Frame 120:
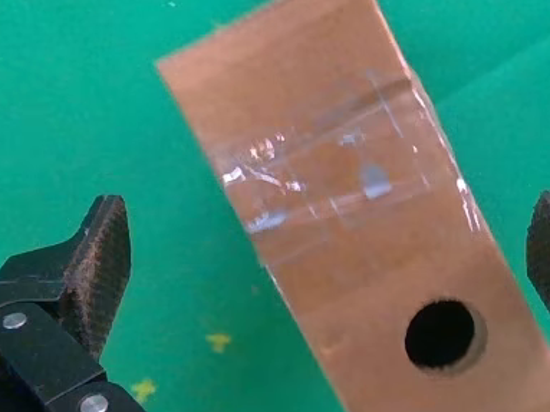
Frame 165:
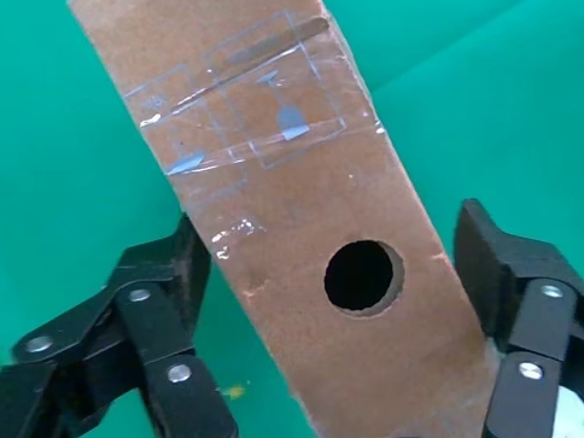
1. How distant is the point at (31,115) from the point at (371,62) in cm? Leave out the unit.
21.7
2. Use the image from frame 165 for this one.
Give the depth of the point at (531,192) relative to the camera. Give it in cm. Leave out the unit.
37.3
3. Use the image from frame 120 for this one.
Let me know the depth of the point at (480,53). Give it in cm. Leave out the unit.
36.0
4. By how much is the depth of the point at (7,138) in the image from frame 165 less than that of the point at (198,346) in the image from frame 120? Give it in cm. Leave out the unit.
6.8
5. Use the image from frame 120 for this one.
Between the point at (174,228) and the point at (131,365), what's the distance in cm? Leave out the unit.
9.4
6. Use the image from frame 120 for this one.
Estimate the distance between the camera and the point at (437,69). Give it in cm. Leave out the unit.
36.2
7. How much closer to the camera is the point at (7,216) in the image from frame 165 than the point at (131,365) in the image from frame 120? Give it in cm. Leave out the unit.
5.9
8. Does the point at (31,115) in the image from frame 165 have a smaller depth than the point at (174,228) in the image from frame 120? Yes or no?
Yes.
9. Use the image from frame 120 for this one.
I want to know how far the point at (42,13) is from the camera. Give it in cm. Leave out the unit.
34.7
